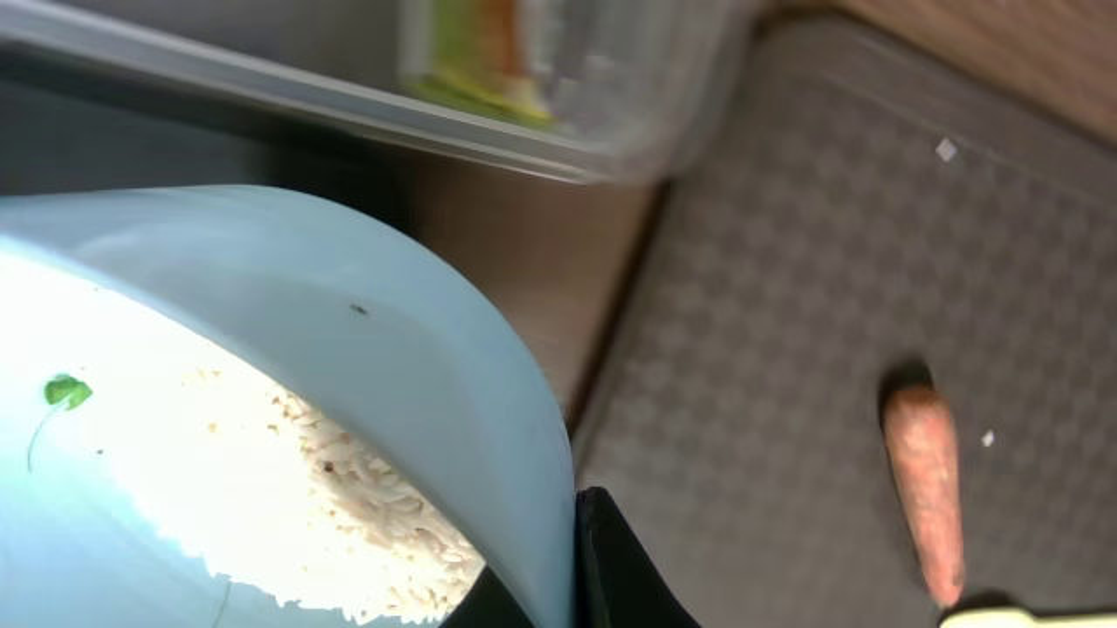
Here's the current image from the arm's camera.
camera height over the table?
0.220 m.

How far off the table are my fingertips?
0.136 m.

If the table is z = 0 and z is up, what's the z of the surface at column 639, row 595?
0.169 m.

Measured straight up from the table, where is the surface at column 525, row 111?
0.000 m.

